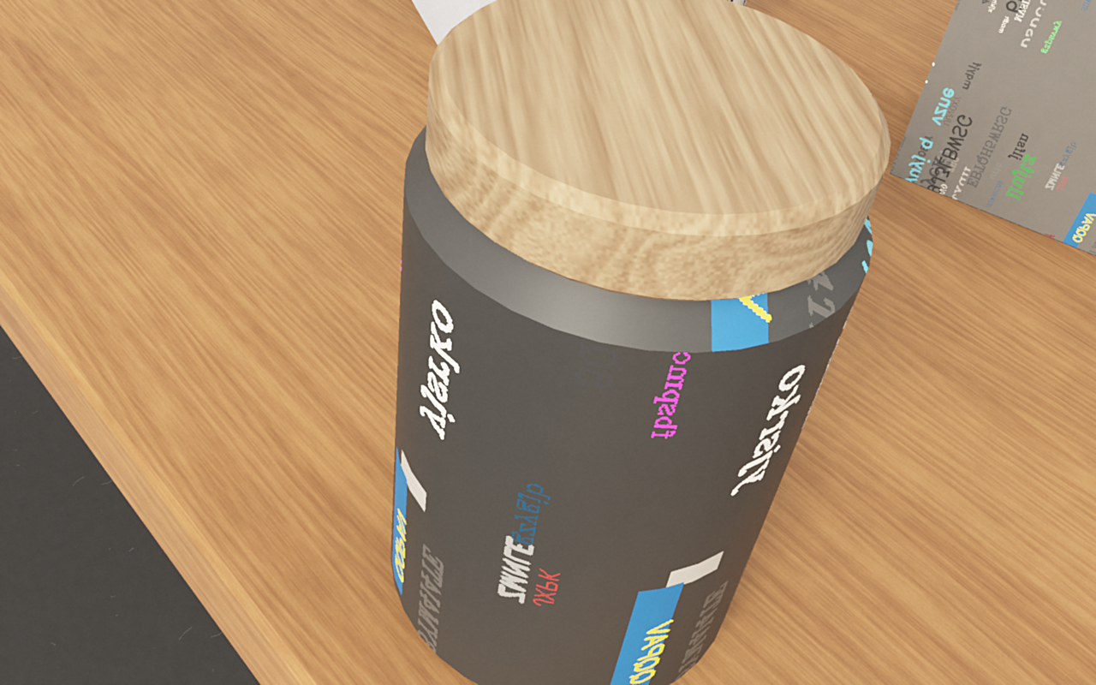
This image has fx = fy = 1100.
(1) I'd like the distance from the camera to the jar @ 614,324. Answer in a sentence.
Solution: I'd say 0.152 m.
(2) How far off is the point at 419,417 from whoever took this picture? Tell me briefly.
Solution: Roughly 0.188 m from the viewpoint.
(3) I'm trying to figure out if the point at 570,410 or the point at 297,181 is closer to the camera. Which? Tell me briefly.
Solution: Going with the point at 570,410.
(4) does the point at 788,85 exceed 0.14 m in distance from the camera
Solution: yes
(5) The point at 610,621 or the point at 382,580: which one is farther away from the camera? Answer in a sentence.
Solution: My answer is the point at 382,580.
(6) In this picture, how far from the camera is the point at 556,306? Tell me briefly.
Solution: Roughly 0.153 m.
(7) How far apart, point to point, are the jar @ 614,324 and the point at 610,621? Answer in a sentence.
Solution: My estimate is 0.070 m.
